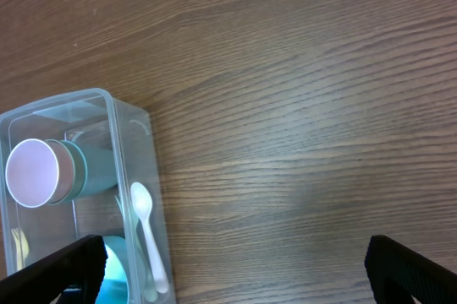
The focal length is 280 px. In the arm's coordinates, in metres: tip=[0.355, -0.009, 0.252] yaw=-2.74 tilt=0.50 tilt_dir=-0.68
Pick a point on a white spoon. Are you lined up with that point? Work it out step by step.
White spoon: at (141, 198)
Going straight down, the gripper lands at: (285, 180)
Offset right in the image ≈ -0.199 m
Offset up in the image ≈ -0.028 m
Image right, in the arm's axes = (cos(yaw), sin(yaw)) = (cos(-2.74), sin(-2.74)) = (-0.920, -0.391)
Image up, in the arm's axes = (-sin(yaw), cos(yaw)) = (0.391, -0.920)
Move = offset right × image right + offset up × image up = -0.199 × (-0.920, -0.391) + (-0.028) × (0.391, -0.920) = (0.172, 0.104) m
New position = tip + move = (0.355, -0.009) + (0.172, 0.104) = (0.527, 0.095) m
Distance to move = √(0.172² + 0.104²) = 0.201 m
Lined up (within 0.02 m)? 0.201 ≥ 0.02, so no
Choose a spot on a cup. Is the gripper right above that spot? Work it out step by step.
Cup: at (40, 169)
Going straight down, the gripper lands at: (285, 180)
Offset right in the image ≈ -0.253 m
Offset up in the image ≈ 0.017 m
Image right, in the arm's axes = (cos(yaw), sin(yaw)) = (cos(-2.74), sin(-2.74)) = (-0.920, -0.391)
Image up, in the arm's axes = (-sin(yaw), cos(yaw)) = (0.391, -0.920)
Move = offset right × image right + offset up × image up = -0.253 × (-0.920, -0.391) + 0.017 × (0.391, -0.920) = (0.239, 0.083) m
New position = tip + move = (0.355, -0.009) + (0.239, 0.083) = (0.594, 0.074) m
Distance to move = √(0.239² + 0.083²) = 0.253 m
Lined up (within 0.02 m)? 0.253 ≥ 0.02, so no
